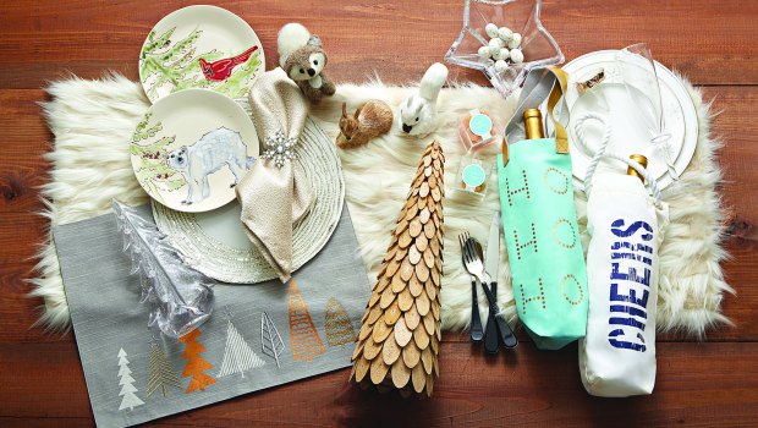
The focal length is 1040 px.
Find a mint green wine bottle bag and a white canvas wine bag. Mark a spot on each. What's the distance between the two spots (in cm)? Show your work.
Mint green wine bottle bag: pixel (542, 223), depth: about 150.3 cm
White canvas wine bag: pixel (621, 284), depth: about 146.3 cm
Offset across the image: about 13.5 cm
Depth offset = 150.3 - 146.3 = 4.0 cm
Straight-line distance = sqrt(offset across the image^2 + depth offset^2) = sqrt(13.5^2 + 4.0^2) = 14.1 cm
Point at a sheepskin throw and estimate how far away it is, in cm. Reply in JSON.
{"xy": [379, 193], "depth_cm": 156.3}
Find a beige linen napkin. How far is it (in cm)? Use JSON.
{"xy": [276, 171], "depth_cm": 154.2}
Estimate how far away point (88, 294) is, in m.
1.53
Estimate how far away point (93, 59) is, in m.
1.62
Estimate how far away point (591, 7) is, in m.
1.64
